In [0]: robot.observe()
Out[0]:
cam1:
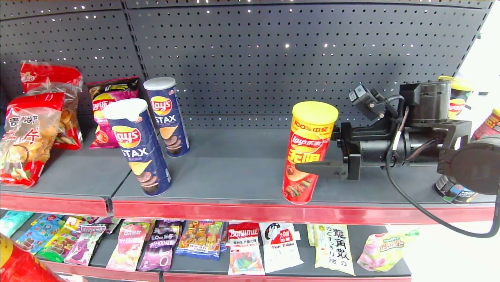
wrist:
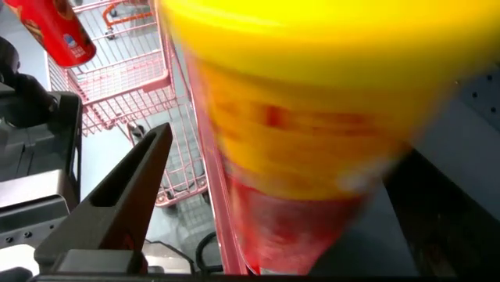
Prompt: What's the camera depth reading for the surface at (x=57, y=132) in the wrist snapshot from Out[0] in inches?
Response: 19.3 inches.

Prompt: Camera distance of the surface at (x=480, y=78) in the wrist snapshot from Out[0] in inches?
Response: 11.2 inches.

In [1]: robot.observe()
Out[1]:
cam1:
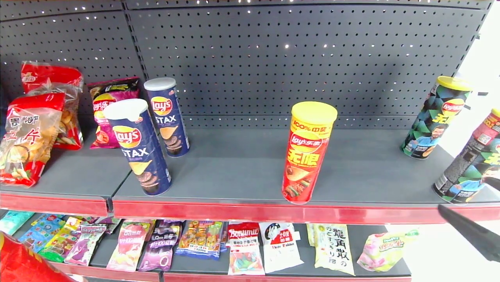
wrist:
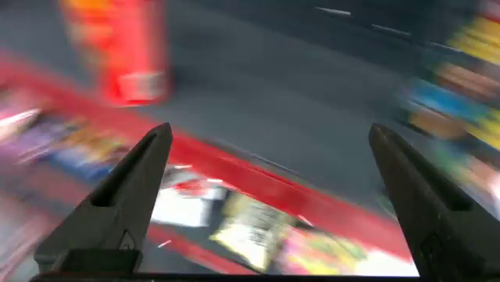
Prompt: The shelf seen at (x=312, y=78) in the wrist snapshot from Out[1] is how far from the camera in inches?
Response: 15.6 inches.

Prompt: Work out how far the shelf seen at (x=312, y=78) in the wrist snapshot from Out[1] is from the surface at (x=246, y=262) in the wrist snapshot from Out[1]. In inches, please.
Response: 17.6 inches.

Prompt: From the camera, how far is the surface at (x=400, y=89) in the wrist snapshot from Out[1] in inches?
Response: 16.2 inches.

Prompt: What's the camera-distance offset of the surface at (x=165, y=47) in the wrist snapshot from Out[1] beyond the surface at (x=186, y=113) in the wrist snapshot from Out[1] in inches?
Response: 3.2 inches.

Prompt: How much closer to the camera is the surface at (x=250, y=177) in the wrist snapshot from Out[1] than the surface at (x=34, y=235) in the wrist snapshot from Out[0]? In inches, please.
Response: 5.2 inches.

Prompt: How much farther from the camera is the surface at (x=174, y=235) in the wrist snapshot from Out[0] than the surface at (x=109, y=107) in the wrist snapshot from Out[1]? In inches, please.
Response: 34.0 inches.

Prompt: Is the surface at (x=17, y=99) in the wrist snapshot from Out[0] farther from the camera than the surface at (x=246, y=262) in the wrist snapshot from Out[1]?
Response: No.

